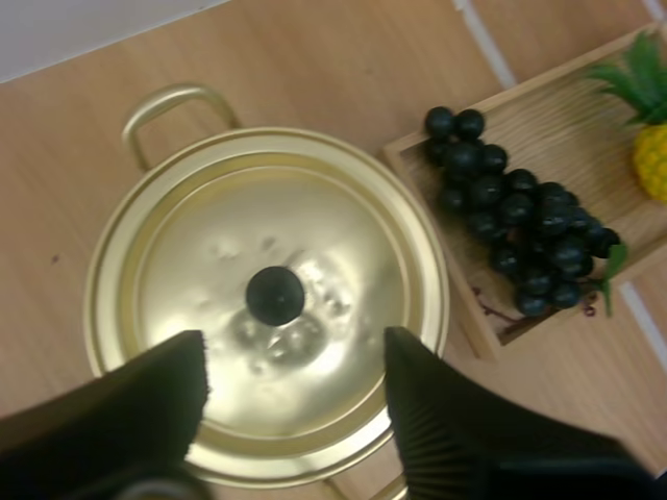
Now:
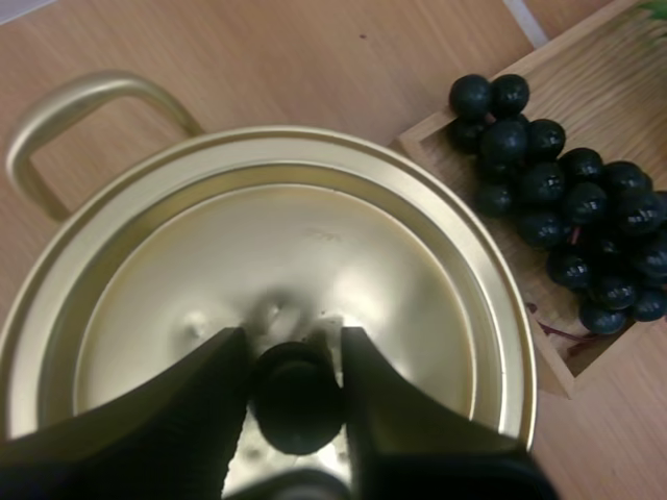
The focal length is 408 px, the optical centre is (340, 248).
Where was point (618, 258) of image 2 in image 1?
[541, 255]
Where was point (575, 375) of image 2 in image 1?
[503, 345]
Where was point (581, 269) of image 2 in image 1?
[510, 260]
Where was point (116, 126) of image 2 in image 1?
[179, 120]
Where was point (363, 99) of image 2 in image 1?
[363, 118]
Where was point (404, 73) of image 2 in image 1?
[398, 101]
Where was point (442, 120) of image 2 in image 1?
[418, 138]
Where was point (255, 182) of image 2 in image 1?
[270, 163]
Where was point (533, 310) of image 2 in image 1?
[476, 294]
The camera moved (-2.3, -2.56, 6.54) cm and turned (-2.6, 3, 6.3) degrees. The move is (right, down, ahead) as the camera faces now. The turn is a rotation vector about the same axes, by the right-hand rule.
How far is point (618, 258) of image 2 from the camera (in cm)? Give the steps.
In image 1: (541, 255)
Lens distortion: small
With the camera's turn undone = (541, 255) rotated by (2.6, -3, -6.3) degrees = (514, 216)
Shift in x = 514 − 618 = -104 px
Pixels from centre = 514 − 340 = 174 px
Depth = (focal length × move right − pixels from centre × move ahead) ÷ shift = (408 × (-2.3) − 174 × 6.54) ÷ (-104) = (-938.4 − 1137.96) ÷ (-104) = -2076.36 ÷ (-104) = 20.0 cm
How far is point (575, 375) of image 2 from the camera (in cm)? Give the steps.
In image 1: (503, 345)
Lens distortion: small
With the camera's turn undone = (503, 345) rotated by (2.6, -3, -6.3) degrees = (486, 307)
Shift in x = 486 − 575 = -89 px
Pixels from centre = 486 − 340 = 146 px
Depth = (focal length × move right − pixels from centre × move ahead) ÷ shift = (408 × (-2.3) − 146 × 6.54) ÷ (-89) = (-938.4 − 954.84) ÷ (-89) = -1893.24 ÷ (-89) = 21.3 cm
